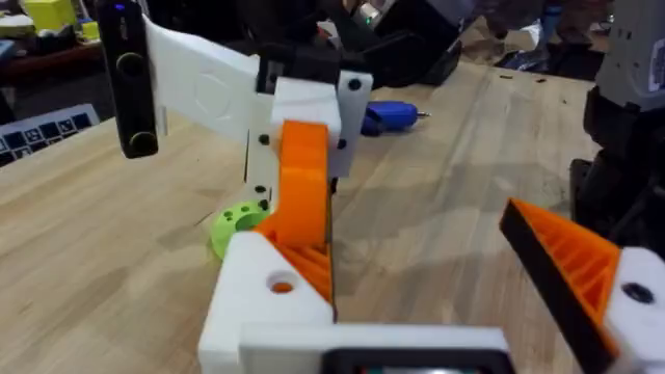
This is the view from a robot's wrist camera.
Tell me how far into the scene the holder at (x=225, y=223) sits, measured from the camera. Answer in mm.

Approximately 402 mm

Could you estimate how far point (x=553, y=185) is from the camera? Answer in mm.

Approximately 507 mm

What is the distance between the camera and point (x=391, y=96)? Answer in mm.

Approximately 742 mm

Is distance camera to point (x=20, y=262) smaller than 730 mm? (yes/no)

Yes

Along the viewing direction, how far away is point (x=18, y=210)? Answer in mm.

Approximately 445 mm

